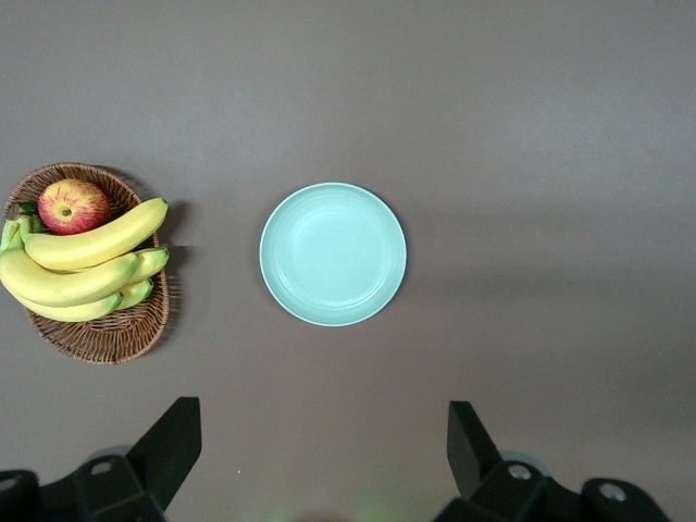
Check which of the red-yellow apple at pixel <74, 204> and the brown wicker basket at pixel <98, 336> is farther from the camera.
Answer: the brown wicker basket
Check whether the distance from the camera to pixel <246, 450> is below 400 mm.
Answer: no
How far away from the viewer does the pale mint-green plate at pixel <333, 252> sit? (Unit: millimetres)
Answer: 591 mm
Estimate depth: pixel <374, 79>. (Unit: millimetres)
Answer: 545 mm
